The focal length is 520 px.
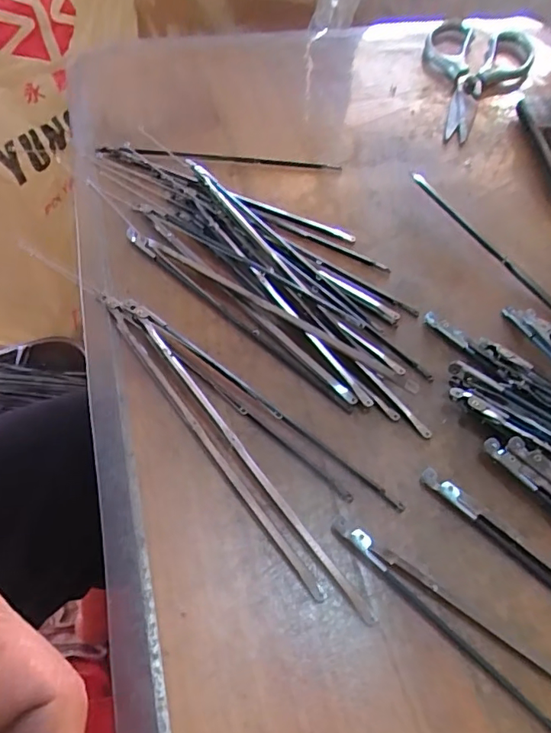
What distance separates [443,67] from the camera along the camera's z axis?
46.3 centimetres

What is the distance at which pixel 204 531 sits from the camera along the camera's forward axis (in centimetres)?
21.6

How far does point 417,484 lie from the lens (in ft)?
0.762

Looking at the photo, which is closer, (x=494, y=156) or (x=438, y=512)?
(x=438, y=512)

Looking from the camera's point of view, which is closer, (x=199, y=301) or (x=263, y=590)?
(x=263, y=590)

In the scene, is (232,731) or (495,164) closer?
(232,731)

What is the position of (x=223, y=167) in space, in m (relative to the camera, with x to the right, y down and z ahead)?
(-0.037, -0.140, 0.365)

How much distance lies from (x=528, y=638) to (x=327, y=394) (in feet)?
0.423

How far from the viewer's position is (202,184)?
0.332 m

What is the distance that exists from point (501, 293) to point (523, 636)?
0.601ft

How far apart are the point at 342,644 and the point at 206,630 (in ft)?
0.166

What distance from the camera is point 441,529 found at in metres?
0.221

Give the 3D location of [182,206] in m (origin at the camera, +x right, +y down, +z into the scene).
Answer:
(-0.059, -0.101, 0.330)

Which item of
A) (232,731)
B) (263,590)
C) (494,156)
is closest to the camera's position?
(232,731)

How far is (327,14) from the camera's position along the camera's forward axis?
2.049ft

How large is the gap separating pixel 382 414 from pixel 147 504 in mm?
116

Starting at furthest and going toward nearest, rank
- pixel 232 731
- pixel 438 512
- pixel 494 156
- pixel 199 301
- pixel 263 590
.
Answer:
pixel 494 156
pixel 199 301
pixel 438 512
pixel 263 590
pixel 232 731

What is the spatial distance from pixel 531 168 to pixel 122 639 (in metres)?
0.400

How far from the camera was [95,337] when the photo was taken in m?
0.273

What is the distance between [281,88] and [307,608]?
457 mm

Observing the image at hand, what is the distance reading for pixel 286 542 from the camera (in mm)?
214

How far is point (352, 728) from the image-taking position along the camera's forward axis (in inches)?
7.03

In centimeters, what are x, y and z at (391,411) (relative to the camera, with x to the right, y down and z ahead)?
(5.6, 2.2, 25.2)
